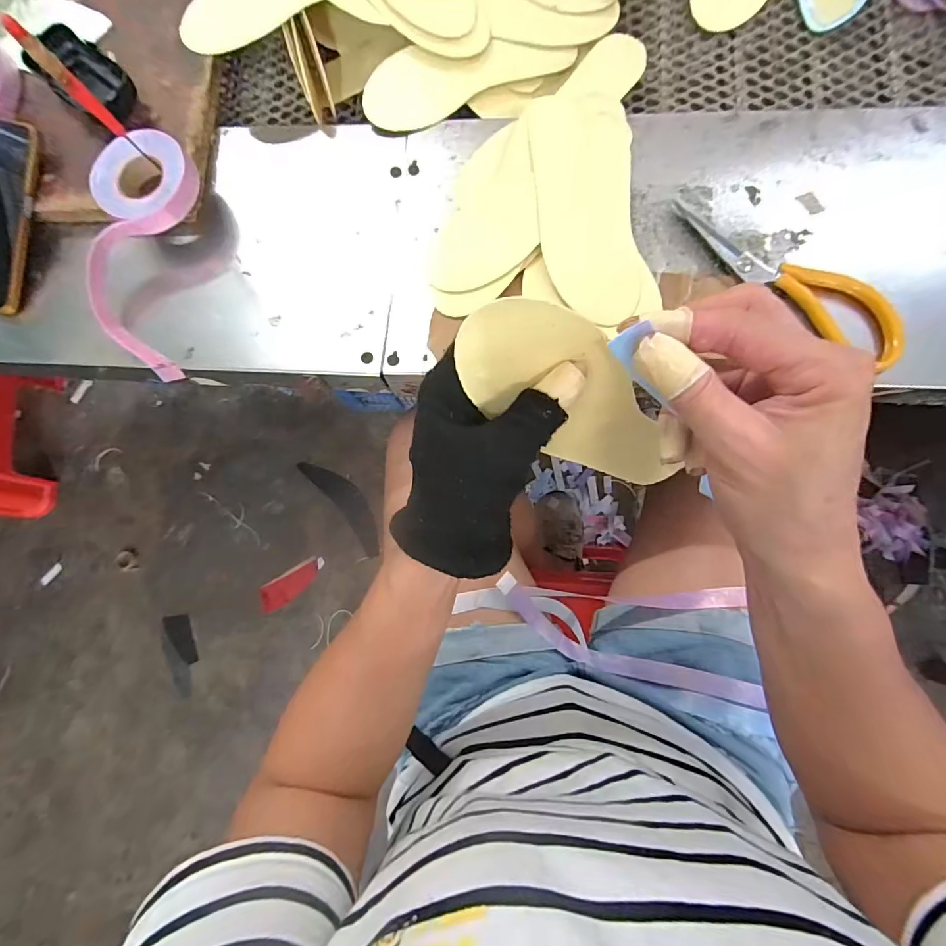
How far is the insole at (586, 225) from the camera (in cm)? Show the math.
Edges: (577, 97), (602, 327)
Real size ≈ 18.4 cm
Size in the image = sqrt((602 - 577)^2 + (327 - 97)^2) = 231 px
Focal length ≈ 450 px
Distance = focal length * real size / size in the image = 450 * 18.4 / 231 = 35.8 cm
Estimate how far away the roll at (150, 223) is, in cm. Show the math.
Edges: (160, 130), (141, 362)
Real size ≈ 19.5 cm
Size in the image = sqrt((160 - 141)^2 + (362 - 130)^2) = 233 px
Distance = focal length * real size / size in the image = 450 * 19.5 / 233 = 37.7 cm
